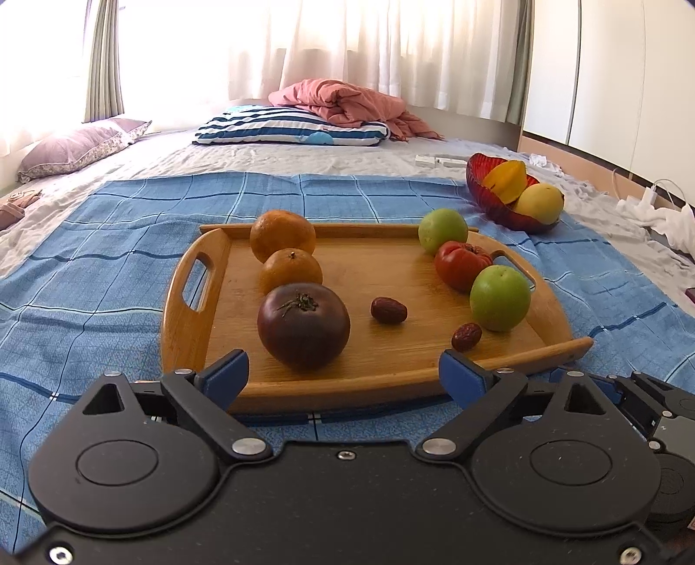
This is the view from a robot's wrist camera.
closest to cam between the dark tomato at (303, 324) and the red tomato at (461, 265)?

Should be the dark tomato.

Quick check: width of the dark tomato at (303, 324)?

Probably around 0.061 m.

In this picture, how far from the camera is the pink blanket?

Somewhere near 1.015 m.

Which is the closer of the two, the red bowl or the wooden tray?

That would be the wooden tray.

